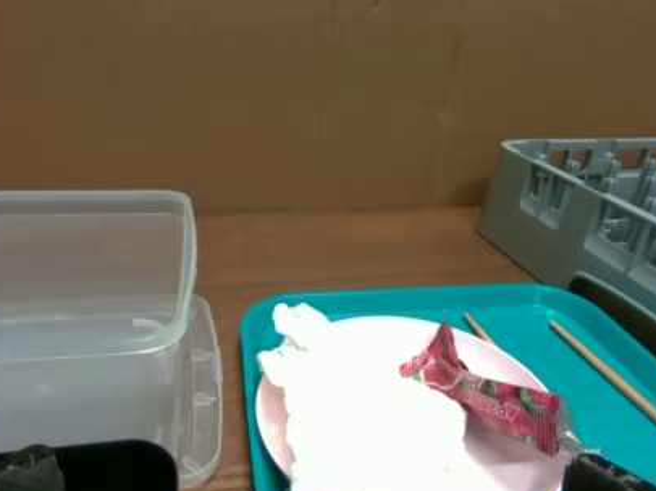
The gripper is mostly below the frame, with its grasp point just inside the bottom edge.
forward end effector travel left to the napkin located at column 354, row 423 ... 163 millimetres.
depth reading for the large plate located at column 508, row 483 ... 294 millimetres.
fingertip-to-large plate located at column 508, row 483 lateral offset ... 109 millimetres to the right.
the napkin located at column 354, row 423 offset left or right of the gripper ... 22 millimetres to the right.
